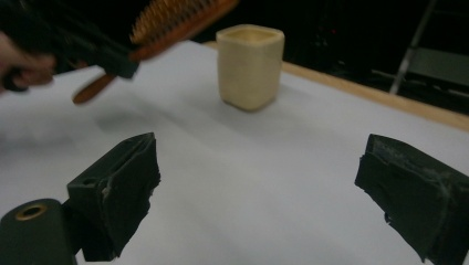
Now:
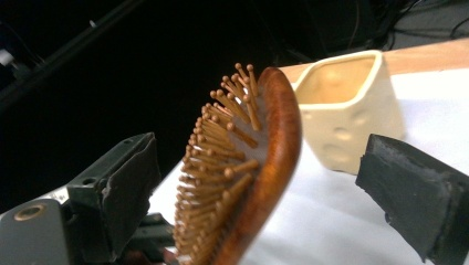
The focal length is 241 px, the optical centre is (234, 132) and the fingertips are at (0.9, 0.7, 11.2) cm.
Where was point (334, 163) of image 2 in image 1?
[228, 94]
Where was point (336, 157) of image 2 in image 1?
[231, 89]
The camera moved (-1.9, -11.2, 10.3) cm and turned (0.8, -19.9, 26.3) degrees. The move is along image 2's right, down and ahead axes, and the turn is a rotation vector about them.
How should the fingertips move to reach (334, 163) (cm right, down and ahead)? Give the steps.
Match in image 1: (228, 94)
Lens distortion: small
Corrected for the turn = (228, 94) rotated by (-0.8, 19.9, -26.3) degrees = (295, 83)
Shift in y = 83 − 163 = -80 px
Pixels from centre = 83 − 132 = -49 px
Depth = (focal length × move down − pixels from centre × move ahead) / shift = (241 × (-11.2) − (-49) × 10.3) / (-80) = (-2699.2 − (-504.7)) / (-80) = -2194.5 / (-80) = 27.4 cm
Right of the camera ≈ 11.5 cm
Down from the camera ≈ 3.7 cm
From the fingertips = (right, down, depth) − fingertips = (11.5, 3.7, 27.4) − (0.9, 0.7, 11.2) = (10.6, 3.0, 16.2) cm
Between the fingers? no
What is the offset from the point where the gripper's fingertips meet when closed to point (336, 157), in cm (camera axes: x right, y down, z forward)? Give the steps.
Match in image 1: (231, 89)
Lens distortion: small
Corrected for the turn = (231, 89) rotated by (-0.8, 19.9, -26.3) degrees = (295, 77)
Shift in y = 77 − 157 = -80 px
Pixels from centre = 77 − 132 = -55 px
Depth = (focal length × move down − pixels from centre × move ahead) / shift = (241 × (-11.2) − (-55) × 10.3) / (-80) = (-2699.2 − (-566.5)) / (-80) = -2132.7 / (-80) = 26.7 cm
Right of the camera = (x − centre x) × depth / focal length = (336 − 234) × 26.7 / 241 = 11.3 cm
Down from the camera = (y − centre y) × depth / focal length = (157 − 132) × 26.7 / 241 = 2.8 cm
From the fingertips = (right, down, depth) − fingertips = (11.3, 2.8, 26.7) − (0.9, 0.7, 11.2) = (10.4, 2.1, 15.5) cm
Between the fingers? no
